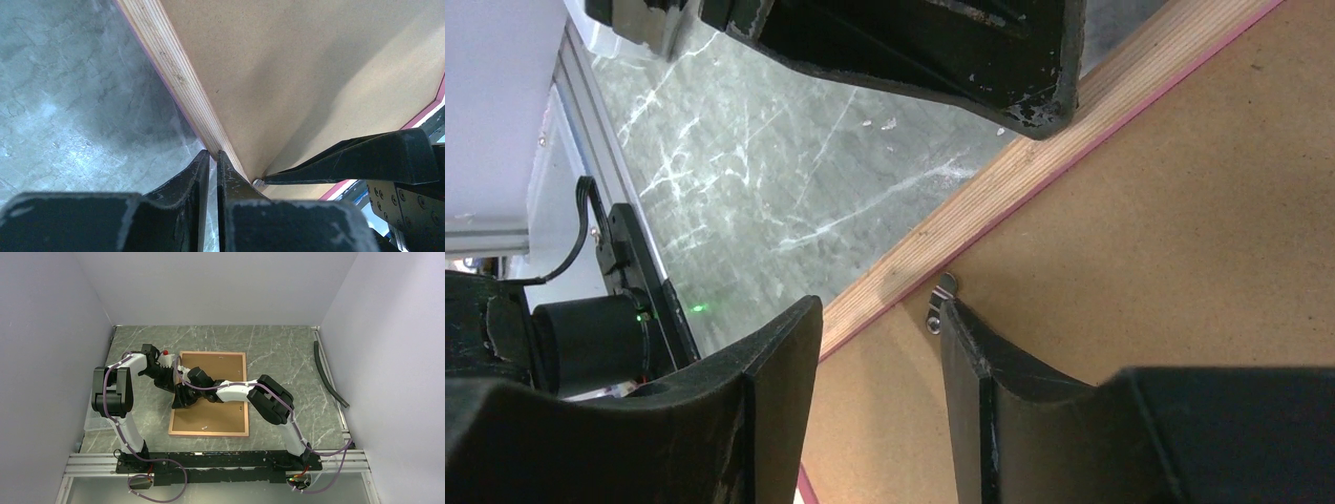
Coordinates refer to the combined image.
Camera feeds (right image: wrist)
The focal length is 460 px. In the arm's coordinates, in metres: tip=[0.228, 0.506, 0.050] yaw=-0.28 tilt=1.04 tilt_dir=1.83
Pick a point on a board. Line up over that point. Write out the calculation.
Board: pixel (1180, 231)
Going straight down, the gripper lands at: (921, 299)
Gap right in the image ≈ 0.080 m
Gap up in the image ≈ 0.025 m
Image right, in the arm's axes = (cos(yaw), sin(yaw)) = (cos(-0.28), sin(-0.28)) = (0.961, -0.276)
Image up, in the arm's axes = (-sin(yaw), cos(yaw)) = (0.276, 0.961)
Move = gap right × image right + gap up × image up = 0.080 × (0.961, -0.276) + 0.025 × (0.276, 0.961) = (0.084, 0.002) m
Target = tip + move = (0.228, 0.506) + (0.084, 0.002) = (0.312, 0.508) m
Length of the move = √(0.084² + 0.002²) = 0.084 m
Lined up before the move (within 0.02 m)? 0.084 ≥ 0.02, so no
